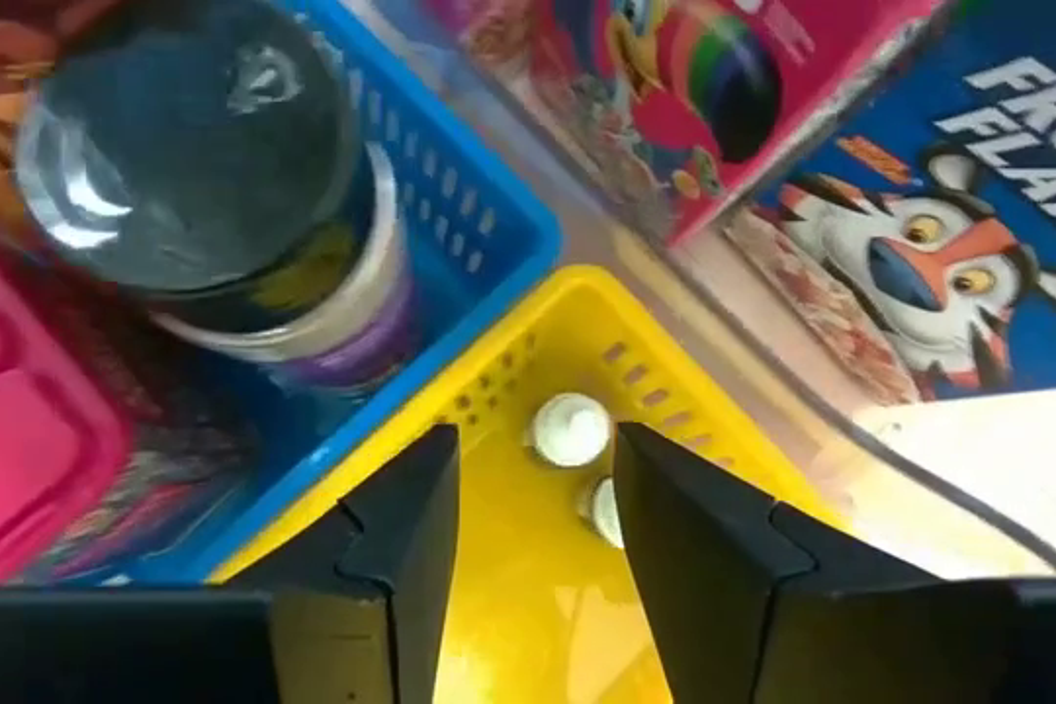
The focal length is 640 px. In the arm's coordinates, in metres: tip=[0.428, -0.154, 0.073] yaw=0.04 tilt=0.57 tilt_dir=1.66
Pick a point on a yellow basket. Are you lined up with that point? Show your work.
Yellow basket: at (513, 607)
Spot straight below the gripper: (540, 465)
Offset right in the picture ≈ -0.007 m
Offset up in the picture ≈ -0.038 m
Picture right, in the arm's axes = (cos(yaw), sin(yaw)) = (cos(0.04), sin(0.04)) = (0.999, 0.040)
Picture up, in the arm's axes = (-sin(yaw), cos(yaw)) = (-0.040, 0.999)
Move = offset right * picture right + offset up * picture up = -0.007 * (0.999, 0.040) + (-0.038) * (-0.040, 0.999) = (-0.005, -0.038) m
Goal = tip + move = (0.428, -0.154) + (-0.005, -0.038) = (0.423, -0.192) m
Length of the move = sqrt((-0.005)^2 + (-0.038)^2) = 0.038 m
Lined up (within 0.02 m)? 0.038 >= 0.02, so no
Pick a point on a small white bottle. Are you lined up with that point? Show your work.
Small white bottle: at (570, 429)
Spot straight below the gripper: (540, 465)
Offset right in the picture ≈ 0.006 m
Offset up in the picture ≈ 0.008 m
Picture right, in the arm's axes = (cos(yaw), sin(yaw)) = (cos(0.04), sin(0.04)) = (0.999, 0.040)
Picture up, in the arm's axes = (-sin(yaw), cos(yaw)) = (-0.040, 0.999)
Move = offset right * picture right + offset up * picture up = 0.006 * (0.999, 0.040) + 0.008 * (-0.040, 0.999) = (0.006, 0.008) m
Goal = tip + move = (0.428, -0.154) + (0.006, 0.008) = (0.434, -0.146) m
Length of the move = sqrt(0.006^2 + 0.008^2) = 0.010 m
Lined up (within 0.02 m)? 0.010 < 0.02, so yes
